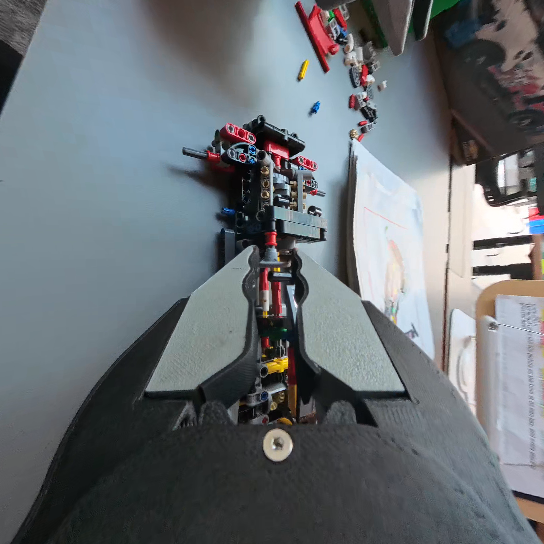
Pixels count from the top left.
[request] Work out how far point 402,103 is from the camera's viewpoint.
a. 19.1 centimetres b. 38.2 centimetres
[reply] b
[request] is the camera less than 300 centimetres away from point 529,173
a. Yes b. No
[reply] a
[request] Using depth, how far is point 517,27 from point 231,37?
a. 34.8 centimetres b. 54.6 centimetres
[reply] b
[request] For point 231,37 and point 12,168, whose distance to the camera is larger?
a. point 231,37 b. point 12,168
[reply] a
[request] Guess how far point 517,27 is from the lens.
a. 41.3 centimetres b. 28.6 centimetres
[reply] a
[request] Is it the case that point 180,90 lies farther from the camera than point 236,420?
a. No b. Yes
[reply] b
